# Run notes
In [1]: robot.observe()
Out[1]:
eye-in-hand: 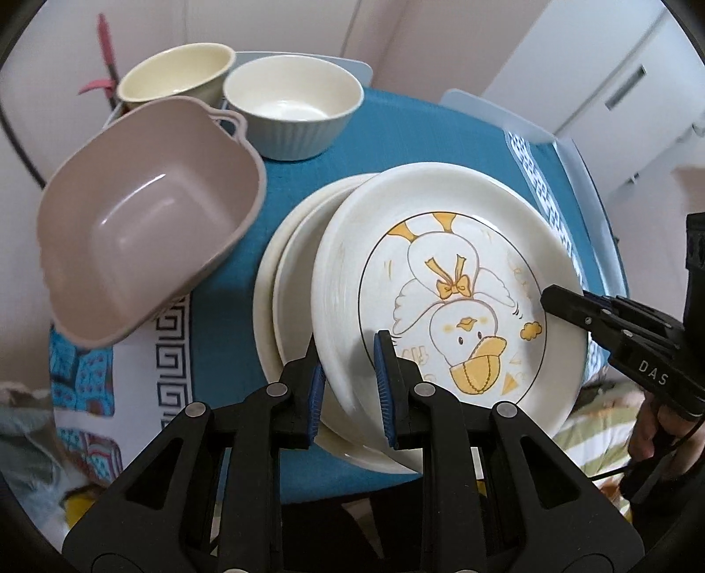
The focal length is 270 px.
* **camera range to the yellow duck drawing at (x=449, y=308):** 156 mm
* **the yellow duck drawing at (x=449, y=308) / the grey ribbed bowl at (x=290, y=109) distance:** 224 mm
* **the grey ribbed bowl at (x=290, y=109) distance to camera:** 220 mm
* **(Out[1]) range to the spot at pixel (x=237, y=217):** 168 mm
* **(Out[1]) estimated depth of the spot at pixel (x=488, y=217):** 165 mm
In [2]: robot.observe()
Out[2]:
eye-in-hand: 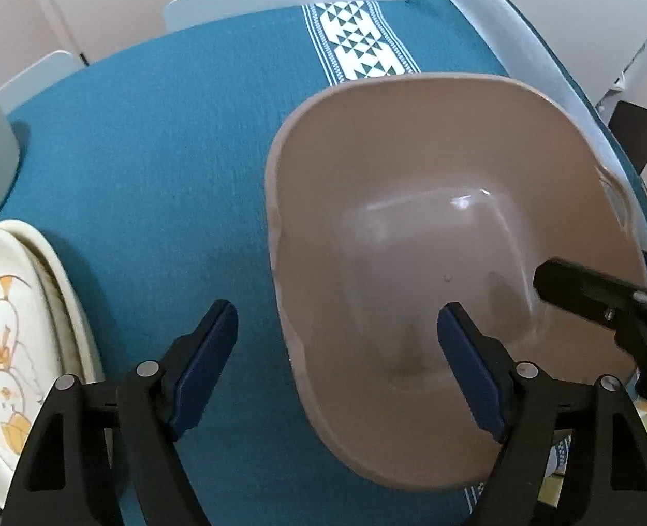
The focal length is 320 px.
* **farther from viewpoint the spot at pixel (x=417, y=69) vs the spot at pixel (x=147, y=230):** the spot at pixel (x=417, y=69)
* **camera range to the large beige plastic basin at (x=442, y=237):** 164 mm
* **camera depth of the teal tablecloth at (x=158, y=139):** 188 mm
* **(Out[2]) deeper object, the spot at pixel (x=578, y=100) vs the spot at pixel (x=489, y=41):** the spot at pixel (x=489, y=41)
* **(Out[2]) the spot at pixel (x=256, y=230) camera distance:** 170 mm
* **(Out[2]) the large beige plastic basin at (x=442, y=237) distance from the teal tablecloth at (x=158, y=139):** 197 mm
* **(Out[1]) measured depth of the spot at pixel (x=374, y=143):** 248 mm
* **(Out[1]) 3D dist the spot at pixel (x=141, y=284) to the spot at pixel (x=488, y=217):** 241 mm
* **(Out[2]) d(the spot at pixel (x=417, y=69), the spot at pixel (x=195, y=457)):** 304 mm
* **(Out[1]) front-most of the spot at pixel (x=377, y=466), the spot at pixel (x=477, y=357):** the spot at pixel (x=377, y=466)
